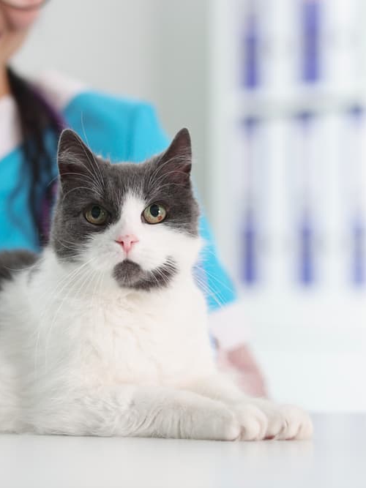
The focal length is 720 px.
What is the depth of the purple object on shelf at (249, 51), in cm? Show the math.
Edges: (251, 12), (250, 89)
True size: about 33.9 cm
Size in the image = sqrt((251 - 250)^2 + (89 - 12)^2) = 77 px
Distance from the camera = focal length * true size / size in the image = 720 * 33.9 / 77 = 317.0 cm
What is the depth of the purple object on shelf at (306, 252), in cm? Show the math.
Edges: (307, 209), (306, 285)
True size: about 31.9 cm
Size in the image = sqrt((307 - 306)^2 + (285 - 209)^2) = 76 px
Distance from the camera = focal length * true size / size in the image = 720 * 31.9 / 76 = 302.2 cm
